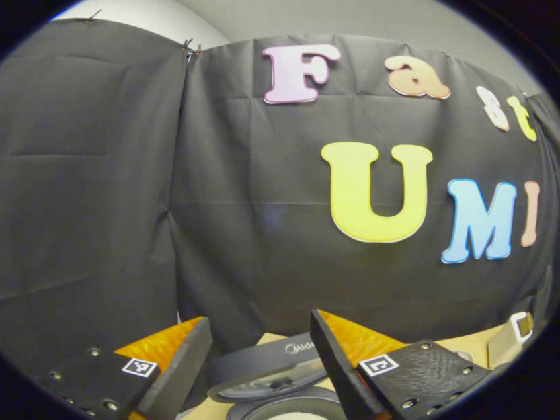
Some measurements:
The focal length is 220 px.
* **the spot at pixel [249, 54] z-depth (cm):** 70.5
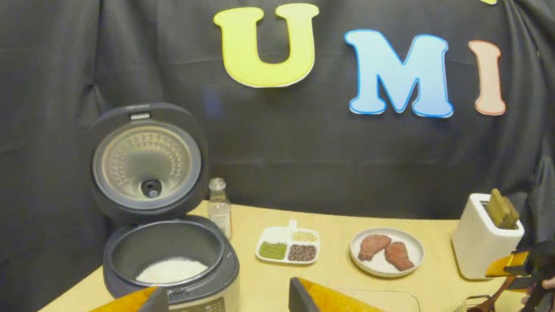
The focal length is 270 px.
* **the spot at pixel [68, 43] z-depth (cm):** 69.7
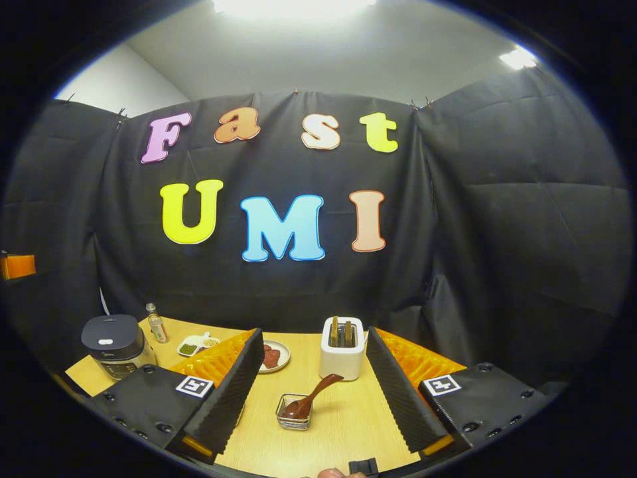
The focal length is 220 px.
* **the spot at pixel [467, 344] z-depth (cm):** 60.8
